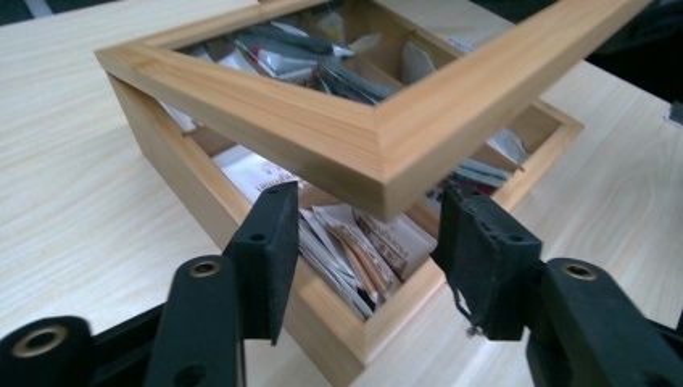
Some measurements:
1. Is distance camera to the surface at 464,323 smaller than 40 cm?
Yes.
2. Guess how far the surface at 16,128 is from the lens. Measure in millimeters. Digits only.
274
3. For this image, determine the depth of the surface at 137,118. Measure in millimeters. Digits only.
219
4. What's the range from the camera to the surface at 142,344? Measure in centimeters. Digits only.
6.4
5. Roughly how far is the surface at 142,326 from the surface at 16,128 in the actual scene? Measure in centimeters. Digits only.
31.3
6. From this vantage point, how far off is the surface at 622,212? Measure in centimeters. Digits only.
30.0
